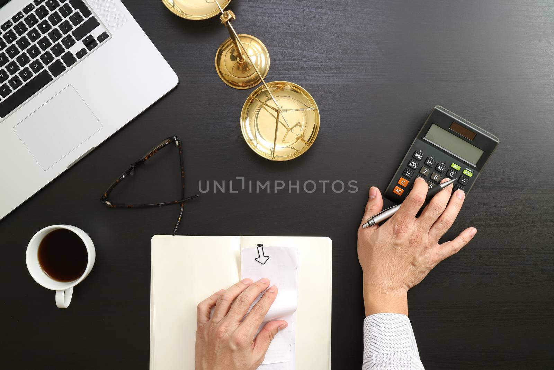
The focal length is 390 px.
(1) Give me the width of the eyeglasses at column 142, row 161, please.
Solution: 11.9 cm
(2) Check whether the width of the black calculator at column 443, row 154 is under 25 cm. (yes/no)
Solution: yes
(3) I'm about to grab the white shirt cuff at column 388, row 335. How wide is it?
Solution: 6.9 cm
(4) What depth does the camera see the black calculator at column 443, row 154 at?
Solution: 53.6 cm
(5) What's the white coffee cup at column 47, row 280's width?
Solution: 8.8 cm
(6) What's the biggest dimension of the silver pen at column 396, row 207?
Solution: 14.8 cm
